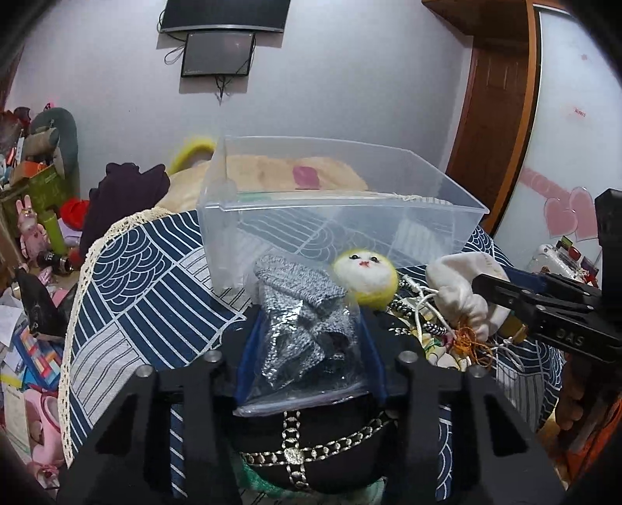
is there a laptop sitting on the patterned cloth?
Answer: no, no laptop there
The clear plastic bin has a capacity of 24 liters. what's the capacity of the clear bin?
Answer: 24 liters
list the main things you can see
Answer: A clear plastic bin, a silver item in a plastic bag, a round yellow and white plush, a white pouch, a pile of cords and beads, a blue and white cloth, a pink rabbit figure and a brown door.
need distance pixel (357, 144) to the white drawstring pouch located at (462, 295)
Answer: 222 mm
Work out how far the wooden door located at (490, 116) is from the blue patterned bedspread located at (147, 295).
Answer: 2410 mm
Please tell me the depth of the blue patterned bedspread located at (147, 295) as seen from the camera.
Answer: 156 mm
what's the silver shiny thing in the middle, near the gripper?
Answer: It's a crinkled silver item inside a clear plastic bag.
